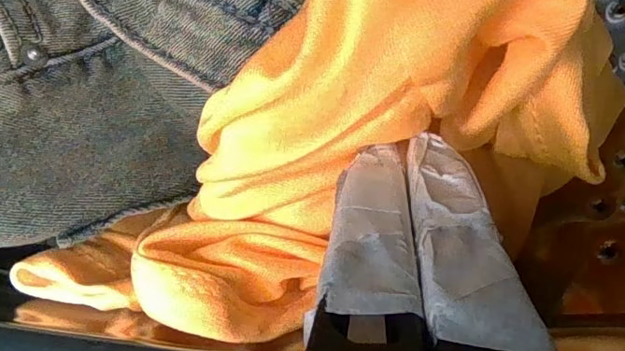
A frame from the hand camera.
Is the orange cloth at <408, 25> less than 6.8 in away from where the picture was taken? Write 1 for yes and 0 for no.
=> 1
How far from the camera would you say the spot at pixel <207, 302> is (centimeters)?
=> Around 14 cm.
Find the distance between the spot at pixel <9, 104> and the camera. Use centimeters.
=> About 17 cm.
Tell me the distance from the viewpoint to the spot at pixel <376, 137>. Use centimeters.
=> The depth is 12 cm.
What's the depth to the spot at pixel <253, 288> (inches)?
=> It's about 6 in away.
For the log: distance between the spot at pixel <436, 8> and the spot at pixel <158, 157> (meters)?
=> About 0.10 m.
